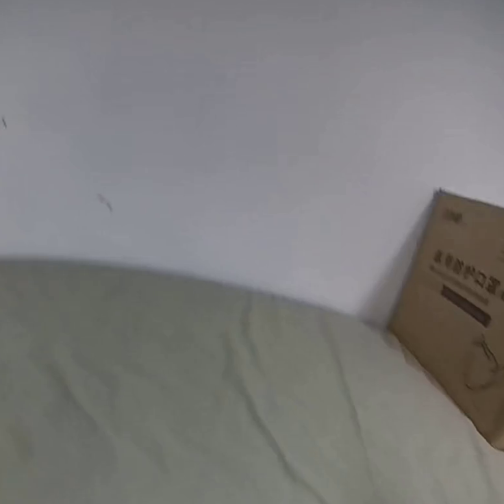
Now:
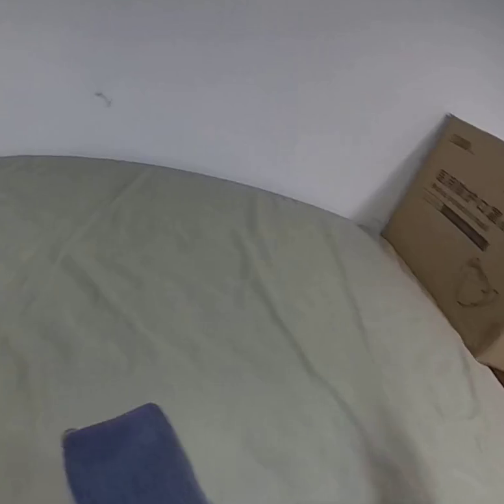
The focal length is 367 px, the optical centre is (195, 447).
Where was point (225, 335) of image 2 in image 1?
[196, 437]
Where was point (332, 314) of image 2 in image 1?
[323, 411]
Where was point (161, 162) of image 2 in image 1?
[163, 267]
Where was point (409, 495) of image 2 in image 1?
out of view
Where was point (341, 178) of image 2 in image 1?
[340, 274]
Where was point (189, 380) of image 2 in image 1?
[148, 485]
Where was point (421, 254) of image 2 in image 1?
[425, 342]
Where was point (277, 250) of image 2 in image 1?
[269, 349]
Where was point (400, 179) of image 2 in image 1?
[399, 268]
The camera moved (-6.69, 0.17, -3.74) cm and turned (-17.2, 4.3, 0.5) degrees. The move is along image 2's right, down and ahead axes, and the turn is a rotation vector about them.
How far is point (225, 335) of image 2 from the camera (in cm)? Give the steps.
Same point in image 1: (196, 437)
Lens distortion: small
With the camera's turn undone = (196, 437) rotated by (17.2, -4.3, -0.5) degrees = (167, 322)
Disparity in x = 167 − 225 = -58 px
Pixels from centre = 167 − 195 = -28 px
Depth = (focal length × move right − pixels from centre × move ahead) ÷ disparity = (367 × (-6.69) − (-28) × (-3.74)) ÷ (-58) = (-2455.23 − 104.72) ÷ (-58) = -2559.95 ÷ (-58) = 44.1 cm
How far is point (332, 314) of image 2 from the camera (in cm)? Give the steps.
Same point in image 1: (323, 411)
Lens distortion: too large to triangulate
Estimated depth ≈ 54.5 cm
